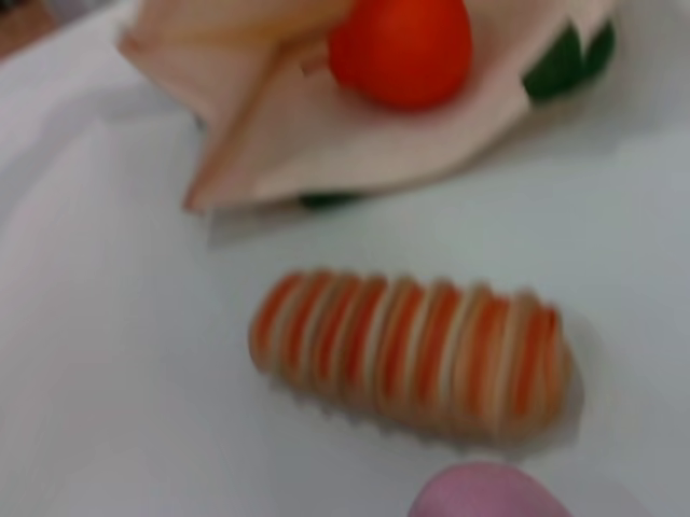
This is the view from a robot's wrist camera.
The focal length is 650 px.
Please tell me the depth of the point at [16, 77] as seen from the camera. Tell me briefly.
70.3 cm.
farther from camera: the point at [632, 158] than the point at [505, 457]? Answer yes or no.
yes
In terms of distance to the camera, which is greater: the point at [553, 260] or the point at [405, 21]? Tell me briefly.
The point at [405, 21] is further.
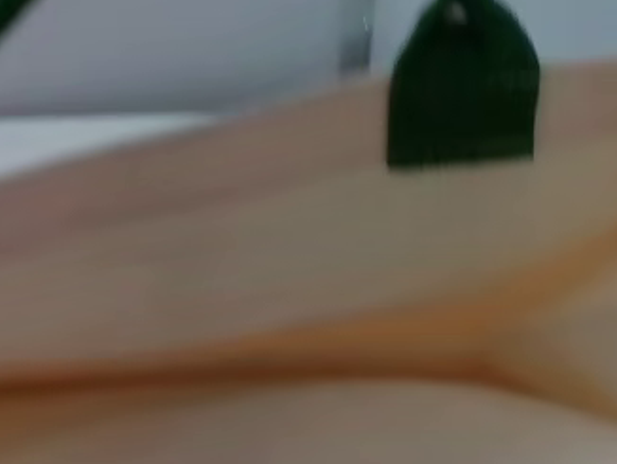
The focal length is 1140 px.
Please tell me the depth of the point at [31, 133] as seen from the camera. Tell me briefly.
76.9 cm.
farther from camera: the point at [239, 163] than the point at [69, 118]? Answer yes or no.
no
